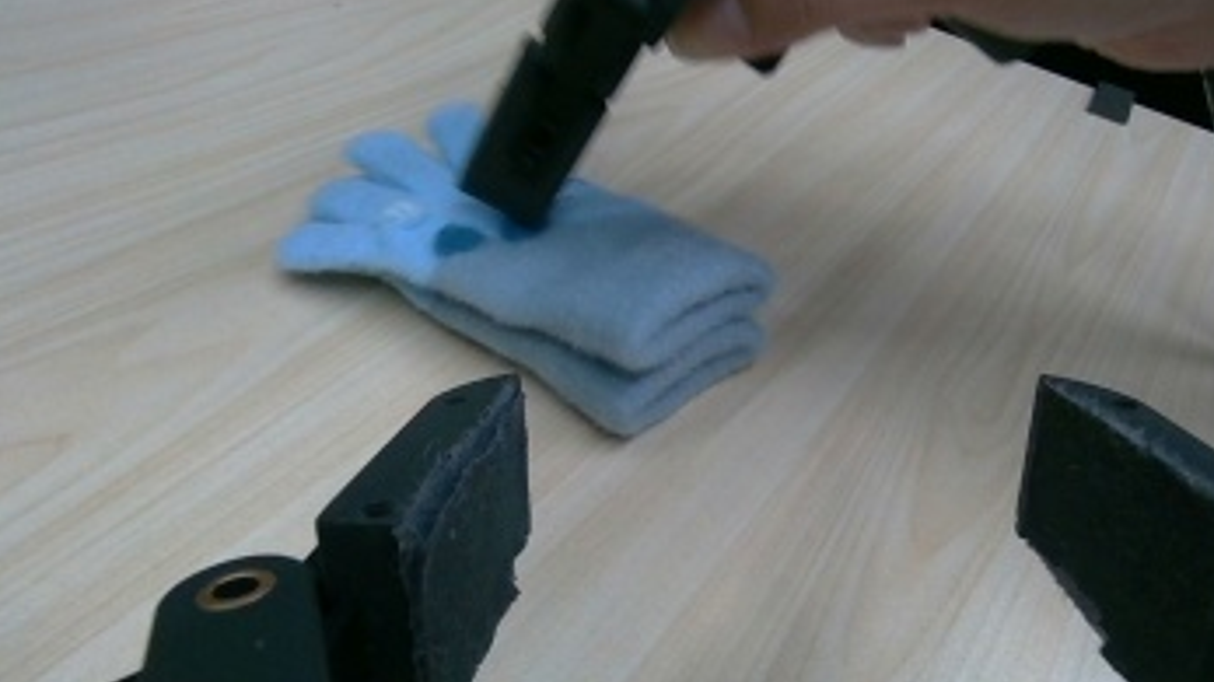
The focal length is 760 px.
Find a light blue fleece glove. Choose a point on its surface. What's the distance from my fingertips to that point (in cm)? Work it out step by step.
Where the fingertips would meet: pixel (775, 428), depth ≈ 11.4 cm
Light blue fleece glove: pixel (613, 299), depth ≈ 18.1 cm
Ahead = object depth - fingertip depth = 18.1 - 11.4 = 6.7 cm
Right of the fingertips ≈ -3.3 cm
Down from the fingertips ≈ -2.6 cm
Distance = √(ahead² + right² + down²) = √(6.7² + (-3.3)² + (-2.6)²) = 7.9 cm
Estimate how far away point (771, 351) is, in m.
0.222
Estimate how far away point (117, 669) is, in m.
0.134
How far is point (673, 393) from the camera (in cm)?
19.3
